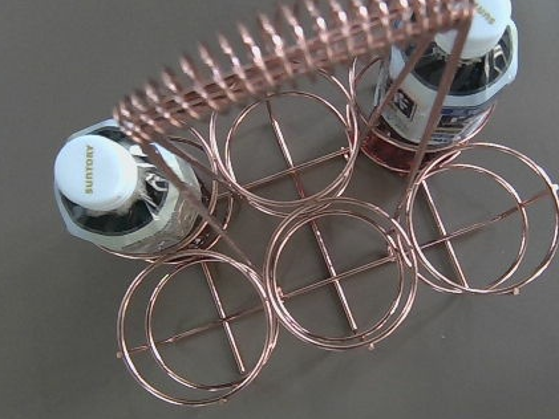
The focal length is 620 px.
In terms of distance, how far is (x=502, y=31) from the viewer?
10.11 inches

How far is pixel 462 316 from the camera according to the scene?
0.444 meters

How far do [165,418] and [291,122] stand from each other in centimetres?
23.8

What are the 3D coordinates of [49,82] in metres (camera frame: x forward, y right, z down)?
(0.488, -0.177, -0.097)

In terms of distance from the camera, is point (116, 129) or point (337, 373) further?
point (337, 373)

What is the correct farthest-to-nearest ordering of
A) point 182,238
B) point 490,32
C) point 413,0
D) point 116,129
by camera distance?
1. point 182,238
2. point 116,129
3. point 490,32
4. point 413,0

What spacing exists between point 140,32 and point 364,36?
38.0 centimetres

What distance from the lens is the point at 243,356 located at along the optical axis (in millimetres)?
448

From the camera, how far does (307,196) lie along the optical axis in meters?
0.463

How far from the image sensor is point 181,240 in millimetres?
348

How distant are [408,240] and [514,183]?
10.0cm

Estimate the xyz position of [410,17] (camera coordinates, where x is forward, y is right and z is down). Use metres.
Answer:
(0.147, 0.031, -0.045)

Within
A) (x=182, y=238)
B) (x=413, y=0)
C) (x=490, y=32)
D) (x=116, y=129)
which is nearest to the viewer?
(x=413, y=0)

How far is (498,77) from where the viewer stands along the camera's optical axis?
285 millimetres

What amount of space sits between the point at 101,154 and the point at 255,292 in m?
0.221

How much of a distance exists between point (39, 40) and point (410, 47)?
32.8cm

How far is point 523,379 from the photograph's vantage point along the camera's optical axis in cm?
43.5

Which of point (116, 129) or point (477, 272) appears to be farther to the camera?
point (477, 272)

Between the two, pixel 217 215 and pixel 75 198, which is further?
pixel 217 215

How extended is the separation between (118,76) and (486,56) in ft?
0.991

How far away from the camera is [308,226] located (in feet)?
1.511

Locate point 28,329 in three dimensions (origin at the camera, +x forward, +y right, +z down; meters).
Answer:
(0.460, -0.185, 0.089)

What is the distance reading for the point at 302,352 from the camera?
447 millimetres
